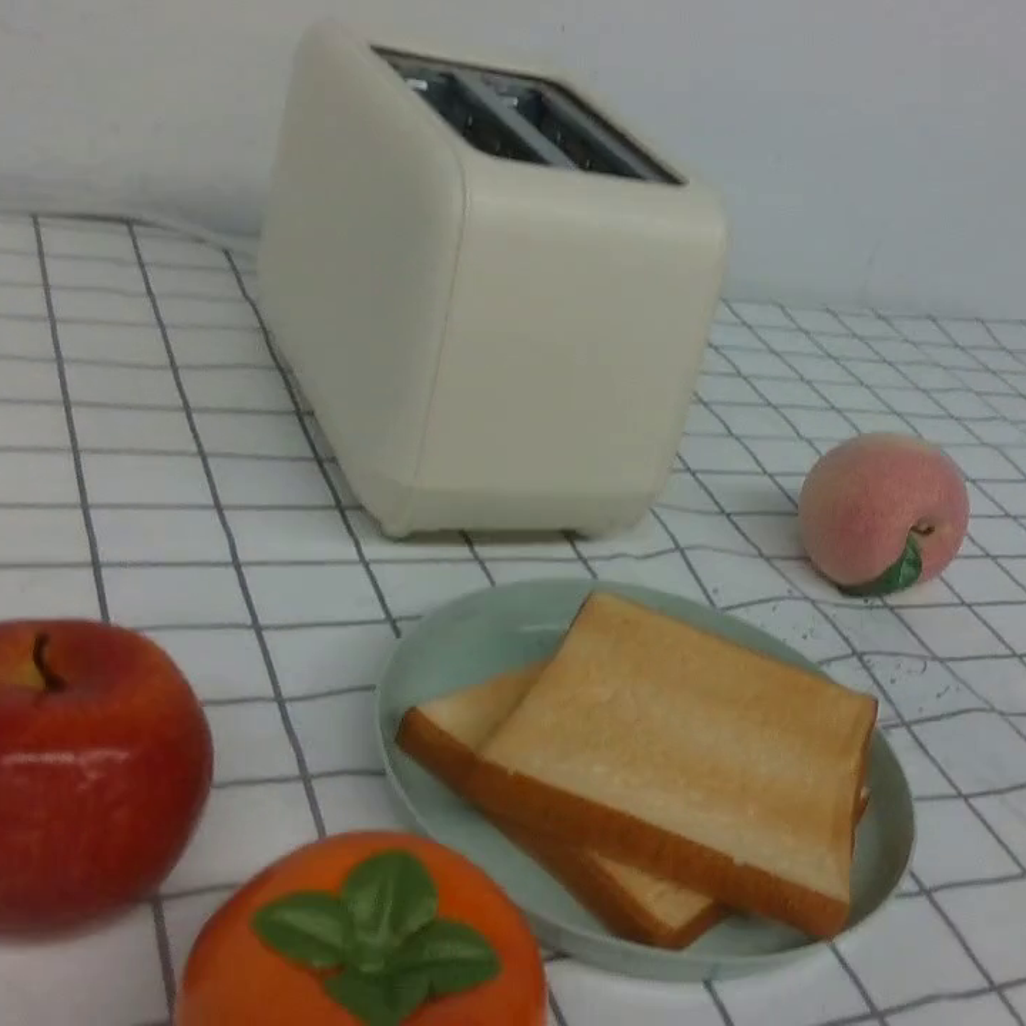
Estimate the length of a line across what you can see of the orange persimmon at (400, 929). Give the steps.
Physical span ≈ 7.3 cm
Edge pixels: (201, 929), (529, 929)
Apparent span = 529 - 201 = 328 px
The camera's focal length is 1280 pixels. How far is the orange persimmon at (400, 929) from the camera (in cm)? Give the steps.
Depth = focal length · physical span / apparent span = 1280 · 7.3 / 328 = 28.5 cm
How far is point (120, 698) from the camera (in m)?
0.305
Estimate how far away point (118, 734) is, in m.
0.299
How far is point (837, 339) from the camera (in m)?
0.917
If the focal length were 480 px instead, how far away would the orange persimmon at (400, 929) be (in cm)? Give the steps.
Depth = focal length · physical span / apparent span = 480 · 7.3 / 328 = 10.7 cm
